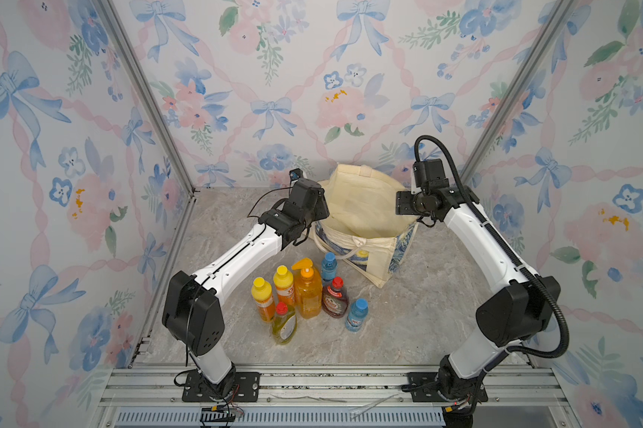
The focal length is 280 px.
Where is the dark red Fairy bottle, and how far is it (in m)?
(335, 301), 0.803 m
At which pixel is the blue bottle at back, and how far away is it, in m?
(329, 267), 0.859 m
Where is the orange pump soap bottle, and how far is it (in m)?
(308, 285), 0.791 m
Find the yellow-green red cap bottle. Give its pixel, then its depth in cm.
(285, 325), 75.0 cm
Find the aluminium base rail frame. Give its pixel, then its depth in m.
(536, 388), 0.775 m
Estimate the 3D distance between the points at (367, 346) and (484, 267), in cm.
45.8
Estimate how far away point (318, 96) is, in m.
0.956
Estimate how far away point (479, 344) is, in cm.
56.3
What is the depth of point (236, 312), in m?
0.891
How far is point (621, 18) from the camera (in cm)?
62.4
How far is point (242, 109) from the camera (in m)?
0.986
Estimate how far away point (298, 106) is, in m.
0.983
